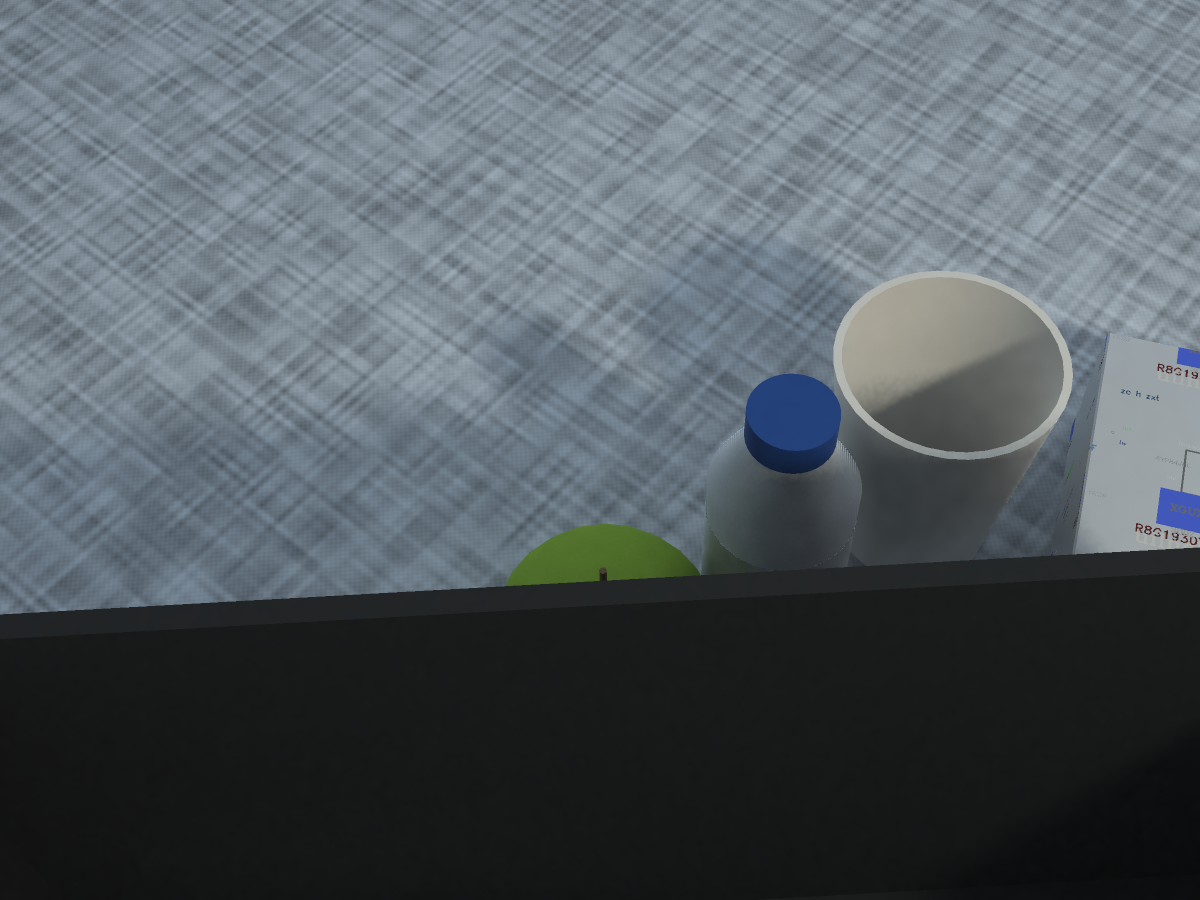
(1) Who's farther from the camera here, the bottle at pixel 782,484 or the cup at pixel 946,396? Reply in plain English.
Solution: The farther one is the cup.
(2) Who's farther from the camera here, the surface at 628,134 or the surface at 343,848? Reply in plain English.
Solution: The farther one is the surface at 628,134.
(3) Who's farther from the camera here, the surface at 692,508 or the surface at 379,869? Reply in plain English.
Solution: The farther one is the surface at 692,508.
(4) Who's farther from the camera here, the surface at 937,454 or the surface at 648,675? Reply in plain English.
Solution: The farther one is the surface at 937,454.
